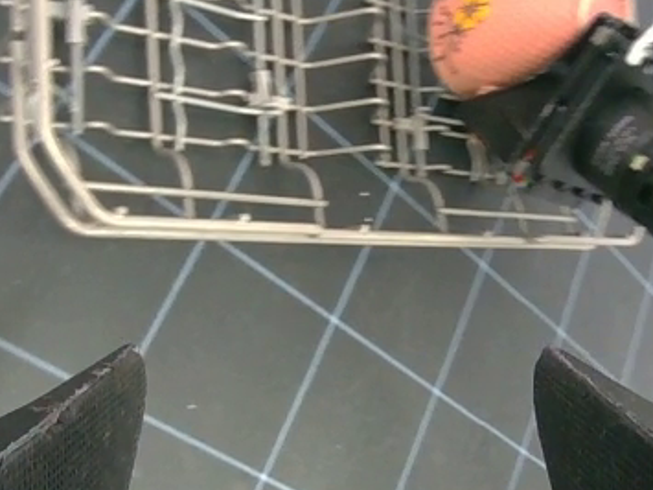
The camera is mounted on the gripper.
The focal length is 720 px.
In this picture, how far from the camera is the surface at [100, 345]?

0.381 m

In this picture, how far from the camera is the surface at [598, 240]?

0.634 m

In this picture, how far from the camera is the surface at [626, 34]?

0.372 m

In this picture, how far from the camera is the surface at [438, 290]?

0.528 m

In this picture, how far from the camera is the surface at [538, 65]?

0.417 m

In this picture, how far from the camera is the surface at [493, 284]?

0.563 m

